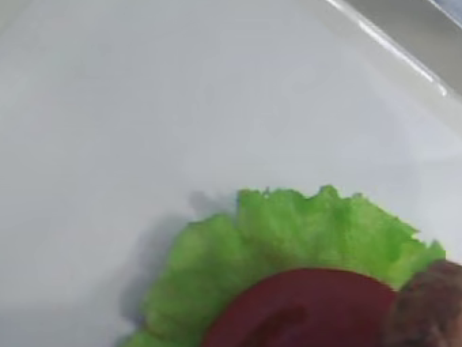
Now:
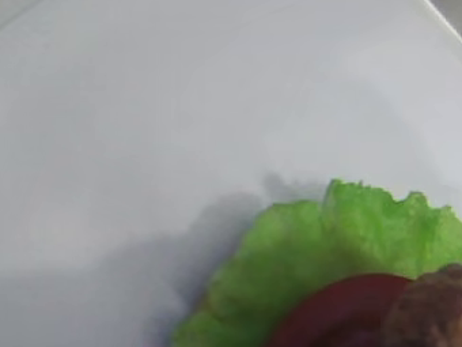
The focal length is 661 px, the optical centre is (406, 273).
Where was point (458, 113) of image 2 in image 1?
[398, 112]
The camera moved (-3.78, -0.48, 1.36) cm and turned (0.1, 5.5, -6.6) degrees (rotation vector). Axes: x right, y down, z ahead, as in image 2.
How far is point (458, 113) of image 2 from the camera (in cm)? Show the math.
Match in image 1: (398, 112)
Lens distortion: small
With the camera's turn undone = (398, 112) rotated by (-0.1, -5.5, 6.6) degrees = (353, 109)
Shift in x = 353 − 458 = -105 px
Pixels from centre = 353 − 406 = -53 px
Depth = (focal length × move right − pixels from centre × move ahead) ÷ shift = (661 × (-3.78) − (-53) × 1.36) ÷ (-105) = (-2498.58 − (-72.08)) ÷ (-105) = -2426.5 ÷ (-105) = 23.1 cm
